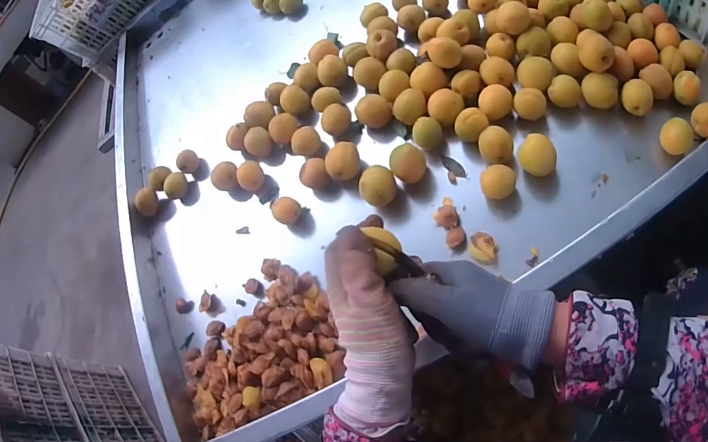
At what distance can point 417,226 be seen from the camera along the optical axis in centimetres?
48.9

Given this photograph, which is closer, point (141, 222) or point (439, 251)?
point (439, 251)

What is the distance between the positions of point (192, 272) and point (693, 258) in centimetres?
77.1

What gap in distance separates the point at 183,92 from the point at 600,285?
2.640ft

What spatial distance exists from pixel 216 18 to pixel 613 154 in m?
0.807

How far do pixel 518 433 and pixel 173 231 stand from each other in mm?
622

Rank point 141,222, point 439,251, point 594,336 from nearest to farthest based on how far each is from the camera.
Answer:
point 594,336 < point 439,251 < point 141,222

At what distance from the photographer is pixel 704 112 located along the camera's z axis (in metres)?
0.335

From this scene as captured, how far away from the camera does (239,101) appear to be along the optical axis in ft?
2.187

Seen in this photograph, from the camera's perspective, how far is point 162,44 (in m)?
0.859

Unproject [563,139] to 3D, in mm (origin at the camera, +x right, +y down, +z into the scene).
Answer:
(249, -97, 448)

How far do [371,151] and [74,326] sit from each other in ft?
4.246

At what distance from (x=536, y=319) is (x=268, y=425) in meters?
0.304

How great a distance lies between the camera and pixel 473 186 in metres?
0.473

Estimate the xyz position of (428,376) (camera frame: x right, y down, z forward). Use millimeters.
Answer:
(121, 263, 665)

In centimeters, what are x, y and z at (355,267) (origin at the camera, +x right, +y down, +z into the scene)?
(0.1, 3.3, 29.0)

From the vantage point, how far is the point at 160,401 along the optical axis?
46.9cm

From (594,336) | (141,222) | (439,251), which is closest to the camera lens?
(594,336)

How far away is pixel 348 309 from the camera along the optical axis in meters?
0.289

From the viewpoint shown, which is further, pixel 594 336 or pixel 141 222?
pixel 141 222

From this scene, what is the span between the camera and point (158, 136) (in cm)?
72.7

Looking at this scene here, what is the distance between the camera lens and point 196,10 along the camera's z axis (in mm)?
857
